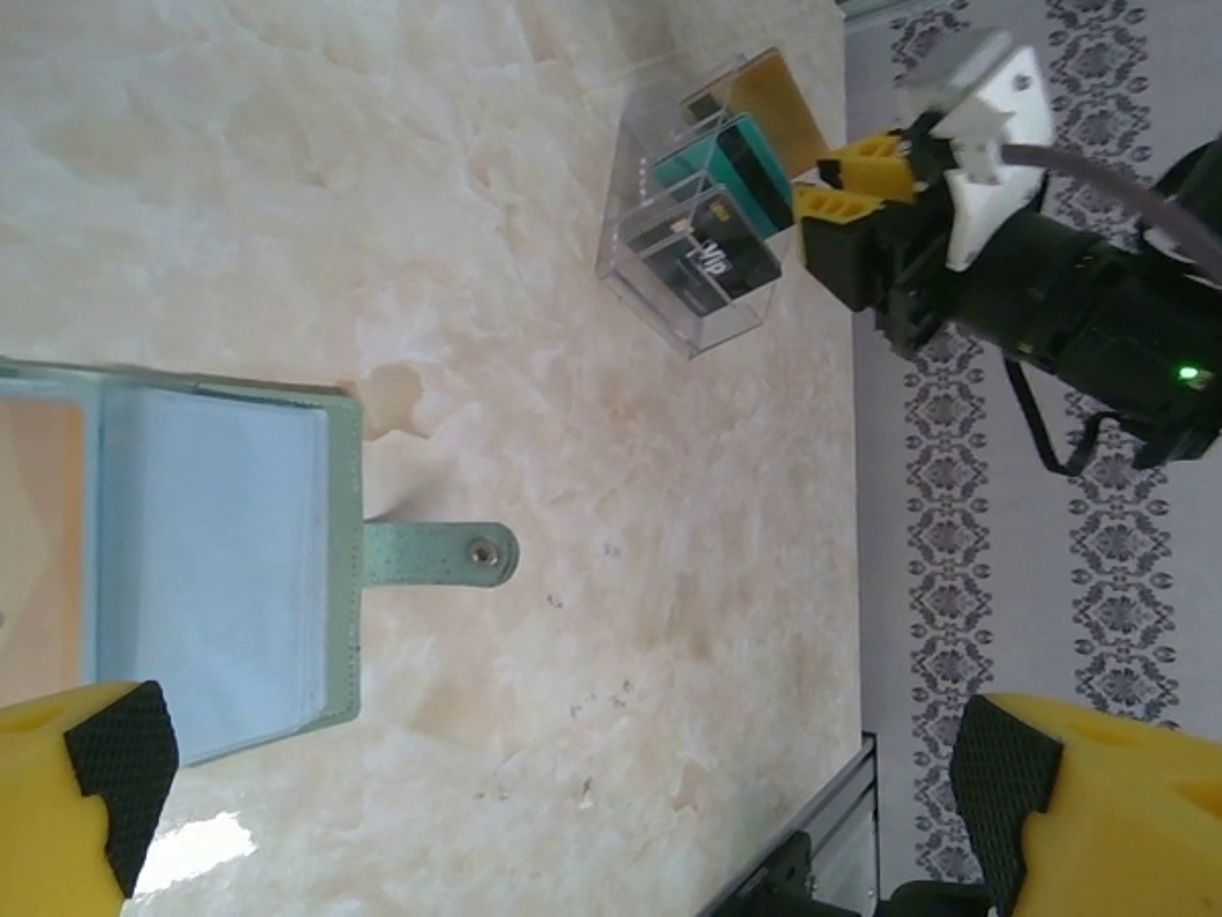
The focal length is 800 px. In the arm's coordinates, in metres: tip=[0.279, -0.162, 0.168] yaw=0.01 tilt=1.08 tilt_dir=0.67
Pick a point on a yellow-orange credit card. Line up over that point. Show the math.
Yellow-orange credit card: at (1, 551)
Going straight down, the gripper lands at: (13, 628)
Gap right in the picture ≈ -0.004 m
Gap up in the picture ≈ 0.018 m
Picture right, in the arm's axes = (cos(yaw), sin(yaw)) = (cos(0.01), sin(0.01)) = (1.000, 0.010)
Picture up, in the arm's axes = (-sin(yaw), cos(yaw)) = (-0.010, 1.000)
Move = gap right · picture right + gap up · picture up = -0.004 · (1.000, 0.010) + 0.018 · (-0.010, 1.000) = (-0.004, 0.018) m
New position = tip + move = (0.279, -0.162) + (-0.004, 0.018) = (0.275, -0.144) m
Distance to move = √((-0.004)² + 0.018²) = 0.018 m
Lined up before moving (within 0.02 m)? 0.018 < 0.02, so yes
